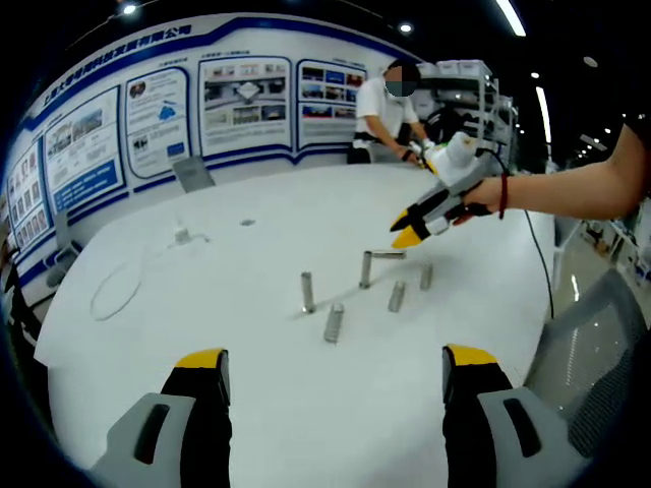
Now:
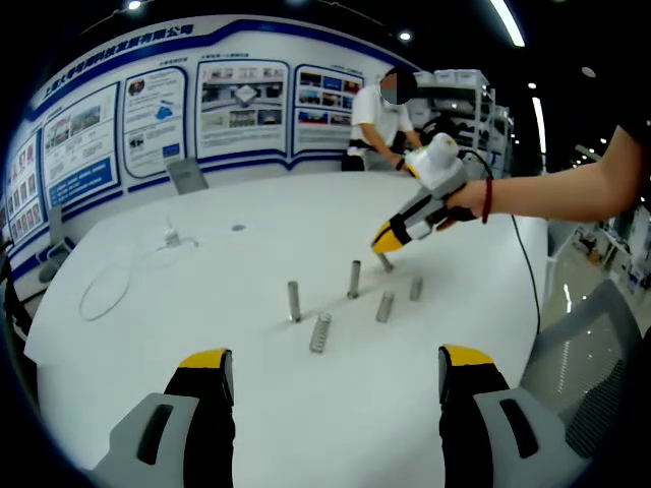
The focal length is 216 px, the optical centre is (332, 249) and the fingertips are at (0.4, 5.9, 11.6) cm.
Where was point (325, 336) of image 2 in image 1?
[338, 326]
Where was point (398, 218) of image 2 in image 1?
[415, 210]
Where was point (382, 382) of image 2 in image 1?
[395, 372]
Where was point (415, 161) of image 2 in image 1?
[434, 158]
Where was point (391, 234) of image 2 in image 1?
[410, 229]
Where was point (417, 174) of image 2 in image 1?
[436, 171]
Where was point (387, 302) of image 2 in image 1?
[398, 292]
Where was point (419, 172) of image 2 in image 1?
[438, 169]
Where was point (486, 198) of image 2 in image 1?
[502, 195]
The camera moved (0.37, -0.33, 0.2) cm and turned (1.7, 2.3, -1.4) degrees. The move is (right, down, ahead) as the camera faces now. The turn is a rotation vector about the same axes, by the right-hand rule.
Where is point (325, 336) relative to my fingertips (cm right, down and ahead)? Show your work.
Match in image 1: (338, 326)
Lens distortion: small
Corrected for the turn = (338, 326) rotated by (-1.7, -2.3, 1.4) degrees = (327, 333)
Disparity in y = 333 - 336 = -3 px, too small to triangulate
Depth: about 24.0 cm
Right of the camera: about -0.8 cm
Down from the camera: about 10.2 cm
Offset = (right, down, depth) - fingertips = (-0.8, 10.2, 24.0) - (0.4, 5.9, 11.6) = (-1.2, 4.3, 12.4) cm
Between the fingers? no
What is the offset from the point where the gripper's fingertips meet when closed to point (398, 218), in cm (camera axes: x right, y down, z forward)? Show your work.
Match in image 1: (415, 210)
Lens distortion: small
Corrected for the turn = (415, 210) rotated by (-1.7, -2.3, 1.4) degrees = (406, 219)
Disparity in x = 406 - 398 = 8 px, too small to triangulate
Depth: about 32.5 cm
Right of the camera: about 10.3 cm
Down from the camera: about -4.9 cm
Offset = (right, down, depth) - fingertips = (10.3, -4.9, 32.5) - (0.4, 5.9, 11.6) = (9.9, -10.8, 20.9) cm
Between the fingers? no
